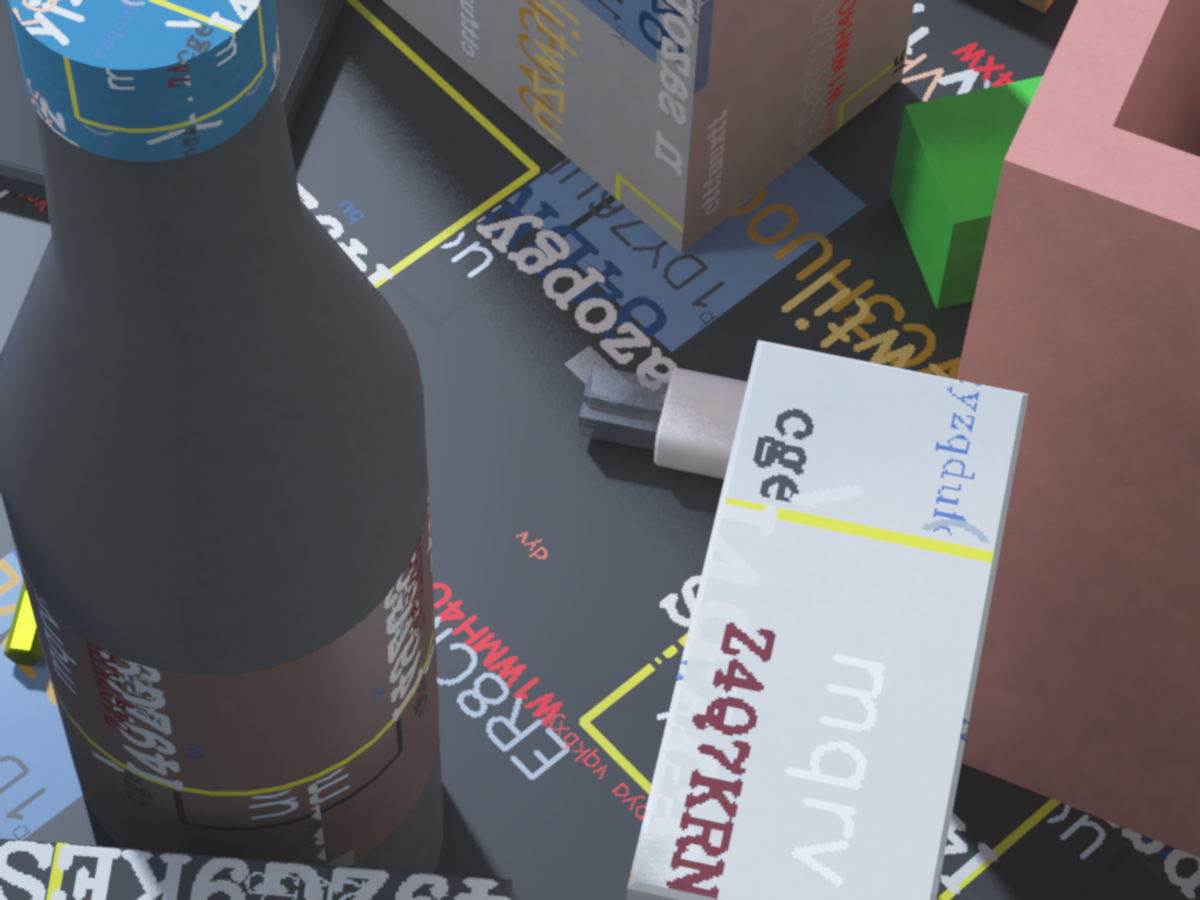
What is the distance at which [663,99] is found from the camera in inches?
23.16

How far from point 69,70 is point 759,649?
116 mm

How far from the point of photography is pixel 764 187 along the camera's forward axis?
630 millimetres

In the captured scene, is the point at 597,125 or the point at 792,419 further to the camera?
the point at 597,125

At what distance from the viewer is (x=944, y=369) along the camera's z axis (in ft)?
2.001

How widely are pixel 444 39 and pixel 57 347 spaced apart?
9.76 inches

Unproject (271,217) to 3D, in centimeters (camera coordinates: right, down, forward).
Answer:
(-4.0, -2.8, 38.8)

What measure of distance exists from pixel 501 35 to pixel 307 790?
0.195 meters

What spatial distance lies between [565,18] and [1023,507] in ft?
0.514

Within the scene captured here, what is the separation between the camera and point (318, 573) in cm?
42.9

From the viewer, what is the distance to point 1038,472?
48.1 cm

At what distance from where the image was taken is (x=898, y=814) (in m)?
0.394

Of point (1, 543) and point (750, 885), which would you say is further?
point (1, 543)

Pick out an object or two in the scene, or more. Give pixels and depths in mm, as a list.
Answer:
- bottle (215, 460): 410 mm

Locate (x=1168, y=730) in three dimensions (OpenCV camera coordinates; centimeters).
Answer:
(9.4, 4.6, 52.7)

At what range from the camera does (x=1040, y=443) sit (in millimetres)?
475

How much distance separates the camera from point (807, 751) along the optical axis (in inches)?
15.69

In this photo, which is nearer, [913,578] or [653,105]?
[913,578]
